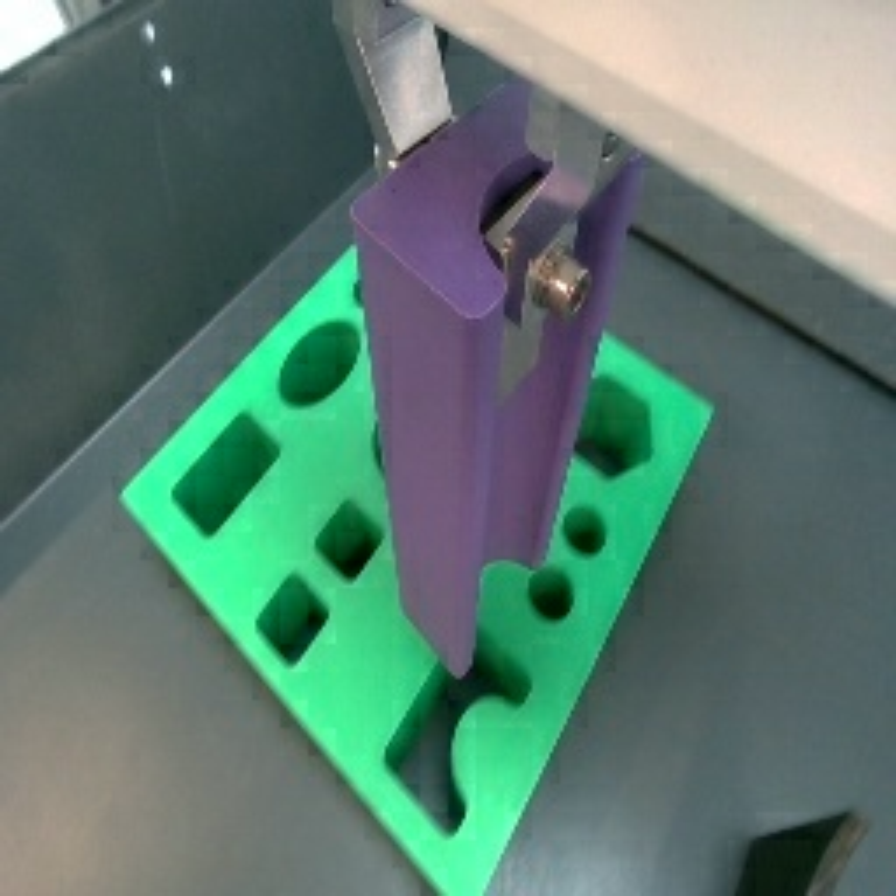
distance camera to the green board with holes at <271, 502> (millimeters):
282
